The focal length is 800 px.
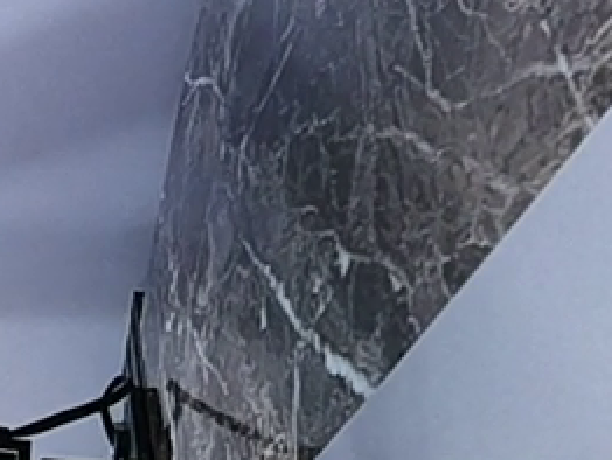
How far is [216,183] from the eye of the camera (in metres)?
0.371

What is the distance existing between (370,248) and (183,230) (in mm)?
274

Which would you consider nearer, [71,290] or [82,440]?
[71,290]

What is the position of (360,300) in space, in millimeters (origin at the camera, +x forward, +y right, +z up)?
(183, 13, -16)

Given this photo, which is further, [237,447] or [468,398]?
[237,447]

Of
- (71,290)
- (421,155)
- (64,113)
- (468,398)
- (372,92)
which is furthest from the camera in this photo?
(71,290)

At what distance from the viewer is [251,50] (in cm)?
34.0

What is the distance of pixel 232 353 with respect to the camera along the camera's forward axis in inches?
11.71

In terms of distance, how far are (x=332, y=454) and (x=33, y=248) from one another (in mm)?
466

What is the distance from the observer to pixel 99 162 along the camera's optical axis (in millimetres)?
577

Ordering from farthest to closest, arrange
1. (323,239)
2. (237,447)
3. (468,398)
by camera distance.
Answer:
(237,447) > (323,239) > (468,398)

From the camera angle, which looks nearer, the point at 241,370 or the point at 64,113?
the point at 241,370

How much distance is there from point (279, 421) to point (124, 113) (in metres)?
0.384

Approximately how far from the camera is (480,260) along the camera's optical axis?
0.134 metres

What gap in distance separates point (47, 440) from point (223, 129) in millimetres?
402

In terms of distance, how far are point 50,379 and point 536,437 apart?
0.588 meters

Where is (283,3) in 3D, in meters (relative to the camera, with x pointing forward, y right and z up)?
(0.295, -0.010, 0.085)

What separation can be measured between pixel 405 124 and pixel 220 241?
0.179 m

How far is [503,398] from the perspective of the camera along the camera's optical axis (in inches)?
4.60

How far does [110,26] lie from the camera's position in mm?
545

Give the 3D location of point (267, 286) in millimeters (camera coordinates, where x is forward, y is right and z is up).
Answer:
(262, -13, -18)

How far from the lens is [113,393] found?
1.840 feet

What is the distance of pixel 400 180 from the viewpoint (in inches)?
6.71
